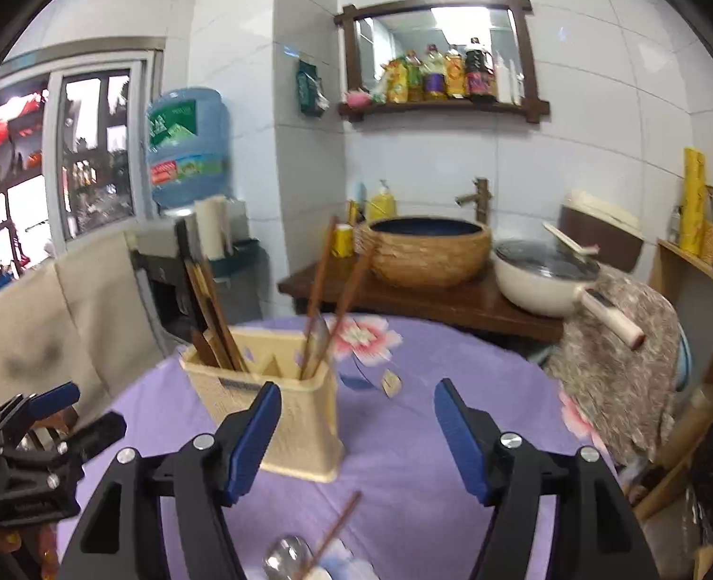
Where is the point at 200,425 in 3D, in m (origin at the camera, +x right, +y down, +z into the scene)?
(-0.226, 0.189, 0.339)

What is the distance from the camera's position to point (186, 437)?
315 millimetres

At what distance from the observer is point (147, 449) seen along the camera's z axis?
283 millimetres

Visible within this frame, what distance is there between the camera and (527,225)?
879 mm

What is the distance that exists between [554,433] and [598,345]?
1.181ft

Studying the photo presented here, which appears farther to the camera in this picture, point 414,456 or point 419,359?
point 419,359

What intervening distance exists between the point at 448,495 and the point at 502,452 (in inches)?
9.57

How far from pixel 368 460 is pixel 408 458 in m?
0.047

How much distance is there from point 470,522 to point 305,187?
964 mm

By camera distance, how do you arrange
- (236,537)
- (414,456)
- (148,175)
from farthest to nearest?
(148,175), (414,456), (236,537)

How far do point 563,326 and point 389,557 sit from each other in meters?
0.587

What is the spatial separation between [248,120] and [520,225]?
0.980 meters

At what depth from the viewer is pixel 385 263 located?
72.9cm

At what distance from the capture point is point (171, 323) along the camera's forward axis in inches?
36.62

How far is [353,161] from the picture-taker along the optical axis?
1094mm

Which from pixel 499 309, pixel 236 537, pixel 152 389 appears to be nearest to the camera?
pixel 236 537

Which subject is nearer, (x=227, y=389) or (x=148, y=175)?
(x=227, y=389)

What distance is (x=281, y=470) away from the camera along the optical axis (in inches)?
10.94

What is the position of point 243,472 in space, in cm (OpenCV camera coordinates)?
(-3.3, 5.3, 6.8)

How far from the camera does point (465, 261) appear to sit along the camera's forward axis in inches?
26.53

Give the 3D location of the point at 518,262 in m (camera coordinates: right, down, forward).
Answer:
(0.350, -0.065, 0.558)

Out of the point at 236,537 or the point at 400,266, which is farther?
the point at 400,266

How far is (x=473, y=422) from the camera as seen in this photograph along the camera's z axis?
0.082 meters
